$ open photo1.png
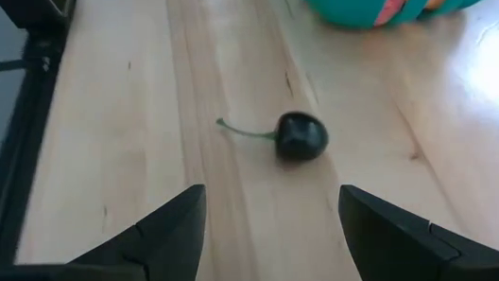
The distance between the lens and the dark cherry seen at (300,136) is 13 centimeters.
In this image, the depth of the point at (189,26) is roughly 21 centimeters.
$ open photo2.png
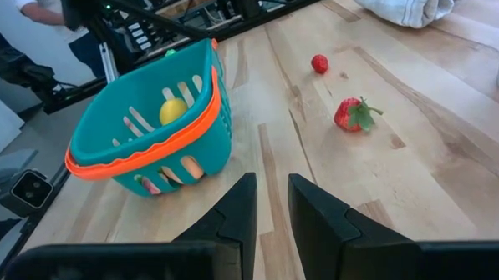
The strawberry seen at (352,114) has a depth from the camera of 27 centimeters.
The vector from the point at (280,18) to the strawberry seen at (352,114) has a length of 47 centimeters.
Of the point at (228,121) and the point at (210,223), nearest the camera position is the point at (210,223).
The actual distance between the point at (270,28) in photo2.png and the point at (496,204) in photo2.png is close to 55 centimeters.
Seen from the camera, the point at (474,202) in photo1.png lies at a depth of 13 centimeters.
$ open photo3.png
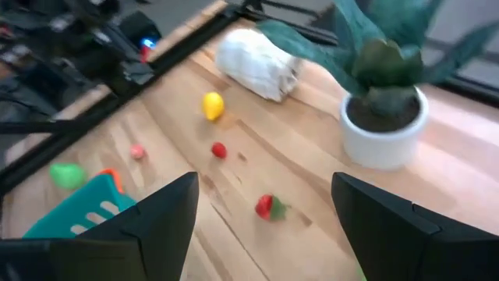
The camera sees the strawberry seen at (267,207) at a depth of 33 centimeters.
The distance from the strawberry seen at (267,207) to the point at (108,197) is 25 centimeters.
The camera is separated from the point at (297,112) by 44 centimeters.
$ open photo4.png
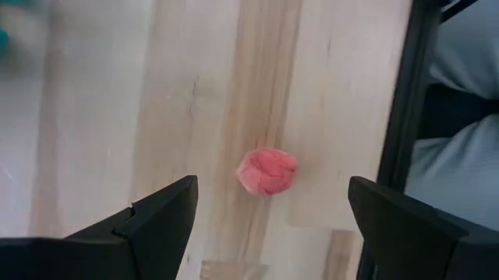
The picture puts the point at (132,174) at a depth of 16 centimeters.
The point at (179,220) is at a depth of 9 centimeters.
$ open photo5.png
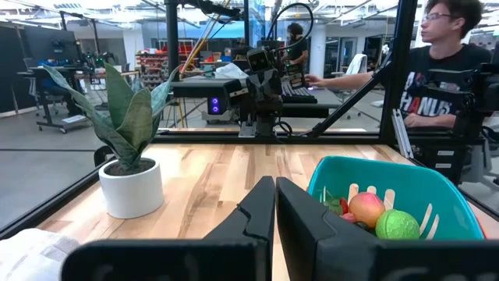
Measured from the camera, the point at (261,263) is 4 centimeters away.
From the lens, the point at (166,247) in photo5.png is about 4 centimeters away.
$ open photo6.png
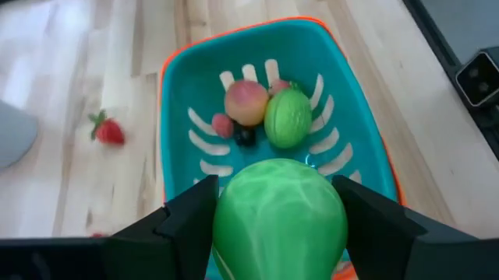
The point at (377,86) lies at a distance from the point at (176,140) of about 28 centimeters.
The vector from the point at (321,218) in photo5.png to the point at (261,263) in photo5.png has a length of 4 centimeters.
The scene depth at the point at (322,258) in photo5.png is 5 centimeters.
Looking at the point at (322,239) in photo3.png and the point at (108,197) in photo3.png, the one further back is the point at (108,197) in photo3.png.
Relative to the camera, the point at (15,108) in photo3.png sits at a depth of 141 centimeters.
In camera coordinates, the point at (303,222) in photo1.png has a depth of 13 centimeters.
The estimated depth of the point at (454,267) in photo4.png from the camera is 6 centimeters.
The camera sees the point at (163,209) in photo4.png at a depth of 7 centimeters.
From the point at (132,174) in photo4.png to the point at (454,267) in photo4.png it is 16 centimeters.
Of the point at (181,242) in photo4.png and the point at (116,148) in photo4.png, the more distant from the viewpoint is the point at (116,148) in photo4.png.
